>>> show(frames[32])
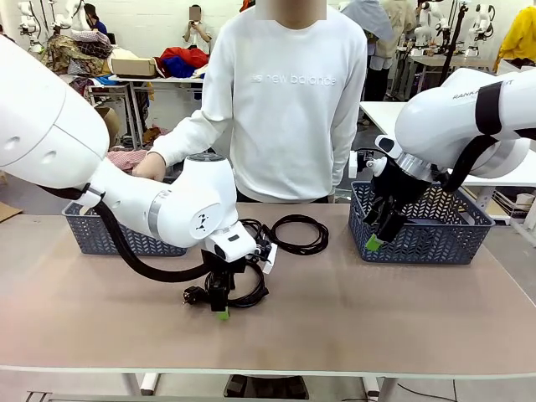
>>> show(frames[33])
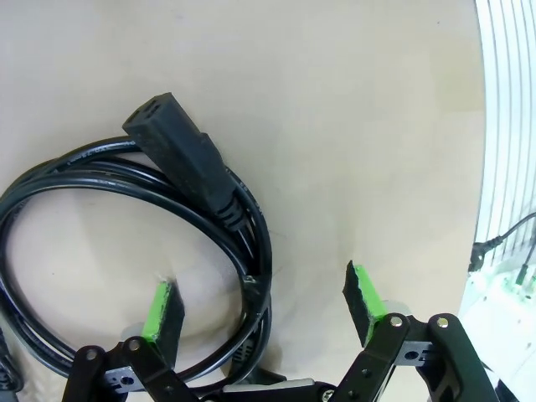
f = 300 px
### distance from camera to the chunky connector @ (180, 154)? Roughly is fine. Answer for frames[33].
94 mm

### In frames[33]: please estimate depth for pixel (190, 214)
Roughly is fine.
115 mm

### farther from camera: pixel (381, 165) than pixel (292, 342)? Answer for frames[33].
no

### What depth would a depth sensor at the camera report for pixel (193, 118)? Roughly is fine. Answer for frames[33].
118 mm

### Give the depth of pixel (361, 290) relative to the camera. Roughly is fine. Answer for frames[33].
120 mm

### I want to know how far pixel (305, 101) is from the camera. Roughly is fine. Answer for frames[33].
124 mm

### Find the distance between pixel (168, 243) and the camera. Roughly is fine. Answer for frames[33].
135 mm

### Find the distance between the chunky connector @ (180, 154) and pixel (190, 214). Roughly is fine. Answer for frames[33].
28 mm

